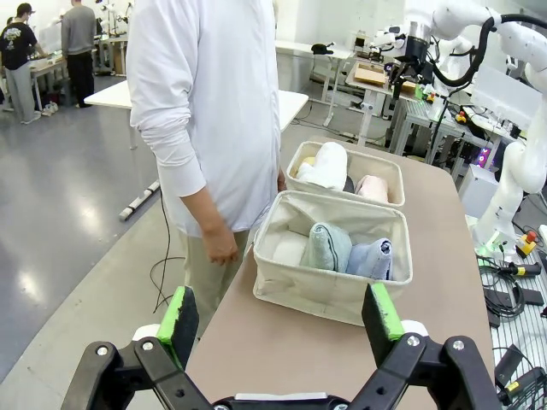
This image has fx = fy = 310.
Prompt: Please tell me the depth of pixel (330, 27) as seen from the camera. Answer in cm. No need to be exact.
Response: 393

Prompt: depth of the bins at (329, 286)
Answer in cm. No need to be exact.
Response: 51

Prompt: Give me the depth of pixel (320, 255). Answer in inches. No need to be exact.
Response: 21

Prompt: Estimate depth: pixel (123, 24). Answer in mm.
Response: 4028

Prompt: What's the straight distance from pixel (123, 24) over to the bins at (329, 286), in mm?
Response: 5365

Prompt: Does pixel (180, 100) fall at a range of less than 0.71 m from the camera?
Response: yes

